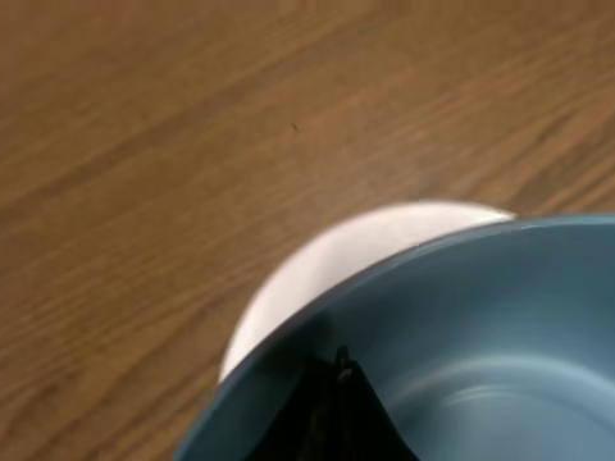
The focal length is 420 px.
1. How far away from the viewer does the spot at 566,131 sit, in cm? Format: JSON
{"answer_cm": 17.4}
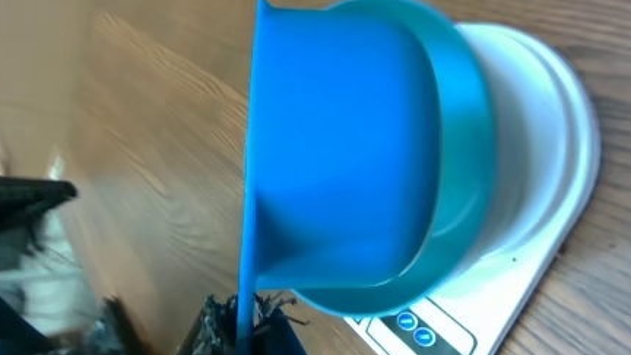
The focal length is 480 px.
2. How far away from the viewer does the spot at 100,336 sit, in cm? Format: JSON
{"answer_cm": 65.3}
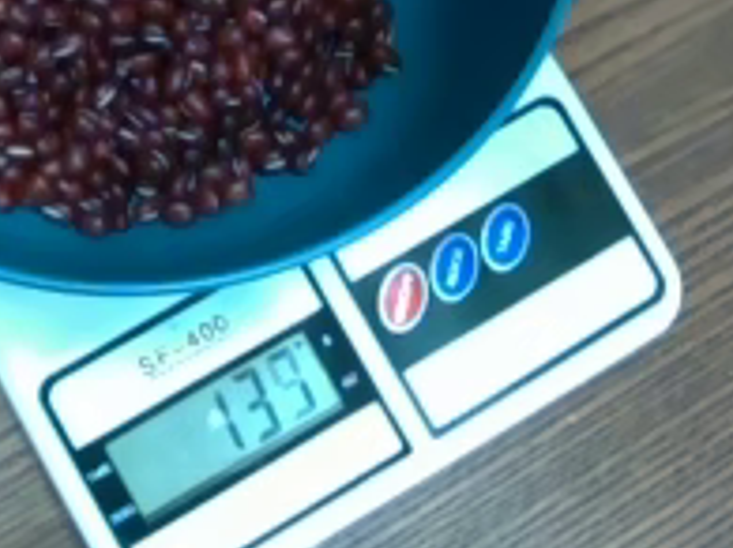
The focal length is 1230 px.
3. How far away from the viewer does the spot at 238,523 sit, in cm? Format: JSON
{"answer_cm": 27.9}
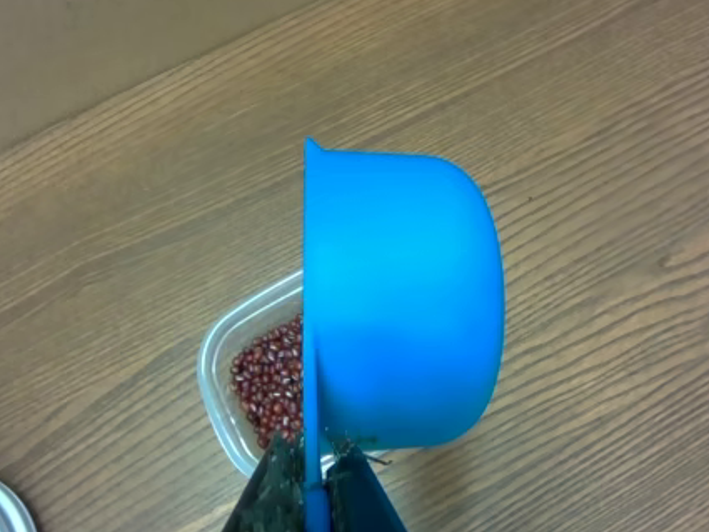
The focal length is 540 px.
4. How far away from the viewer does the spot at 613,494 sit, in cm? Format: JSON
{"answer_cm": 34.9}
